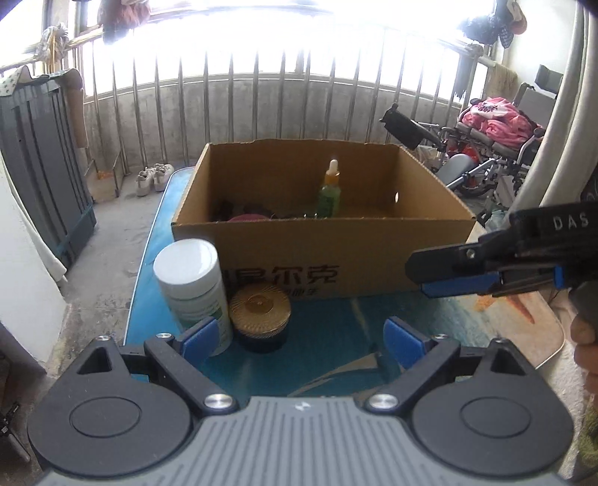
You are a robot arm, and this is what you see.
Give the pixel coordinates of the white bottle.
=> x=194, y=288
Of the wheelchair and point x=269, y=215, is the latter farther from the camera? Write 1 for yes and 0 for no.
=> 0
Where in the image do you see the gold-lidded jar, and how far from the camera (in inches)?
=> x=261, y=318, 9 inches
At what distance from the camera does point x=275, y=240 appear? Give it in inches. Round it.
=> 10 inches
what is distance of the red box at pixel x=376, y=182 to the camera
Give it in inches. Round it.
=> Not in view
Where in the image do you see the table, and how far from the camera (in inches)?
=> x=336, y=337, 11 inches
